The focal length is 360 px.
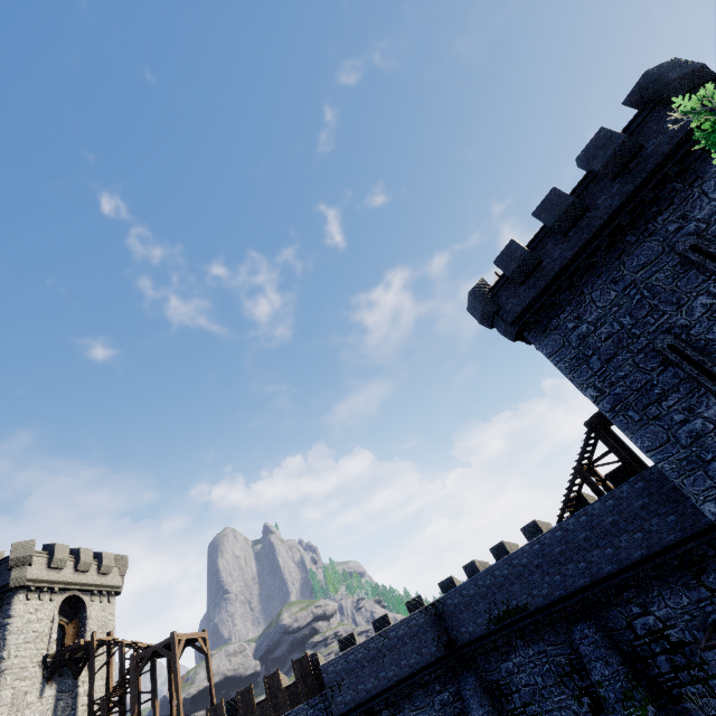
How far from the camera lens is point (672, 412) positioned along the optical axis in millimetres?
12516

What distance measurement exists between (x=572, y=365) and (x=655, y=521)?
7368 millimetres

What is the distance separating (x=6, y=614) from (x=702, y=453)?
41643 mm

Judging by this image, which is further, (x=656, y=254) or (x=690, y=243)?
(x=656, y=254)

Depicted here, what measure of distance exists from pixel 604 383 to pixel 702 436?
3.26m

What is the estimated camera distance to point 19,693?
23562 mm

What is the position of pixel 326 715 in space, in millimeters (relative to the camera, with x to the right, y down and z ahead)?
(-1922, 21544, 21578)

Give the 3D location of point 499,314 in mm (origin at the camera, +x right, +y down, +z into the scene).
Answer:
(6893, -2098, 17438)

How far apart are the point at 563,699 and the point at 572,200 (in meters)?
23.3

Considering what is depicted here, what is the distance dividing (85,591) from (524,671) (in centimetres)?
3500

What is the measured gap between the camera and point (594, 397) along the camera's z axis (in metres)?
14.5

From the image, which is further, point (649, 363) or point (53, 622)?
point (53, 622)

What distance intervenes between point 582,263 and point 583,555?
1346 centimetres

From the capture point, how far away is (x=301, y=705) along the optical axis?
22078mm

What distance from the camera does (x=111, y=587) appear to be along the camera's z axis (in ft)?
110

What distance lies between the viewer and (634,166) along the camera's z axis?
13.7 m

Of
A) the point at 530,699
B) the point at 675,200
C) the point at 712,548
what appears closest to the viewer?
the point at 675,200

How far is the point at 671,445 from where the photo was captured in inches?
491

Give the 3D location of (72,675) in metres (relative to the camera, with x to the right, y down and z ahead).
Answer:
(-21.70, 24.07, 27.17)

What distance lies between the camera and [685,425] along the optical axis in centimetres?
1223

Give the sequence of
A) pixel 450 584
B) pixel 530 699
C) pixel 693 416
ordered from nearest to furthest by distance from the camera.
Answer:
1. pixel 693 416
2. pixel 530 699
3. pixel 450 584

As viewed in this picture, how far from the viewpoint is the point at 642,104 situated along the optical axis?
13.8 m
